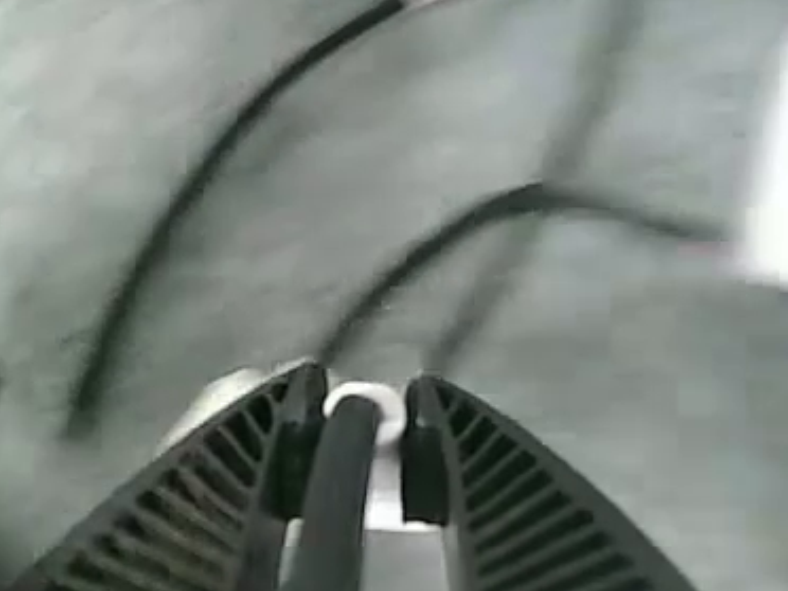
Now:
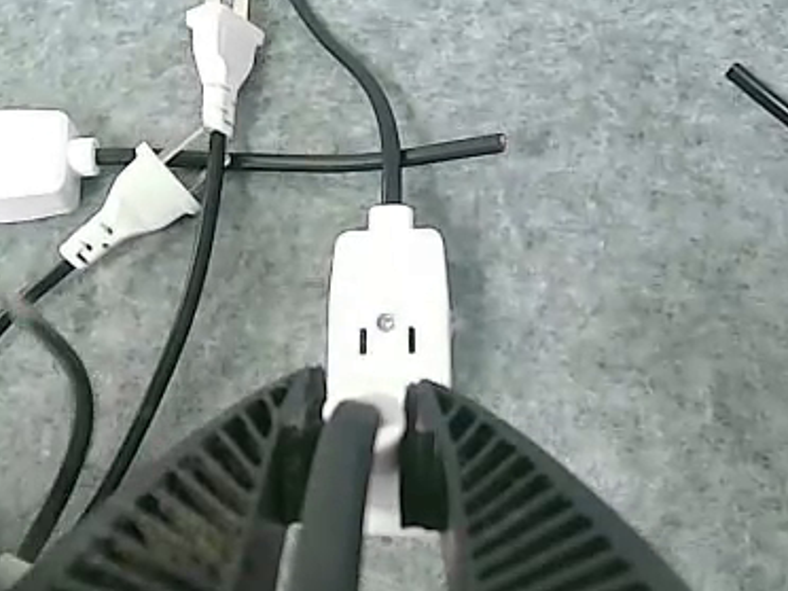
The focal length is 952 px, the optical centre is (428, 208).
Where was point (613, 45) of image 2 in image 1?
out of view
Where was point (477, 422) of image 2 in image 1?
on the gripper
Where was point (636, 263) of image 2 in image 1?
out of view
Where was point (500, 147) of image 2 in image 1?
out of view
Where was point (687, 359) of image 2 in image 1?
out of view
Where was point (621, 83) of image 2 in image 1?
out of view
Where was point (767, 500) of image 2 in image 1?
out of view
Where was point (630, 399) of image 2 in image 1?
out of view
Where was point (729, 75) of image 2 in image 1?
out of view
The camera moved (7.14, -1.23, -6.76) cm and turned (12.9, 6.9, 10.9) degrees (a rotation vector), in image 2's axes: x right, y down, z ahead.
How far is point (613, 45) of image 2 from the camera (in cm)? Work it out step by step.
Match in image 1: out of view, so can't triangulate
Depth ≈ 27.8 cm
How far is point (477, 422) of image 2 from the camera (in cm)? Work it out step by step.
Match in image 1: it moves with the camera, so can't triangulate
Depth ≈ 11.5 cm
